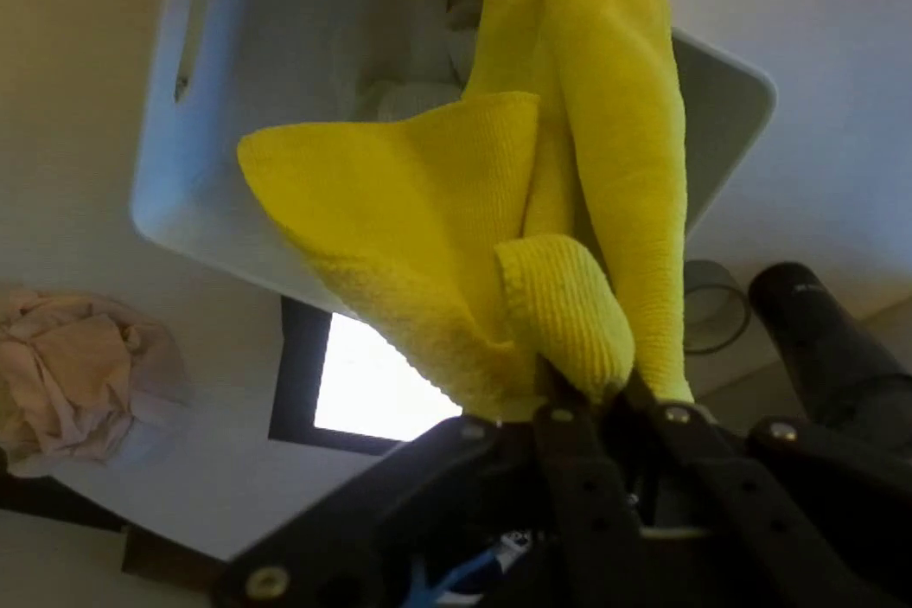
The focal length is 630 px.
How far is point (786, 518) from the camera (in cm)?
9.1
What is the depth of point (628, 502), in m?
0.094
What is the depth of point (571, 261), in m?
0.147
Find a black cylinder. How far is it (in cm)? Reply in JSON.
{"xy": [875, 403], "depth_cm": 47.8}
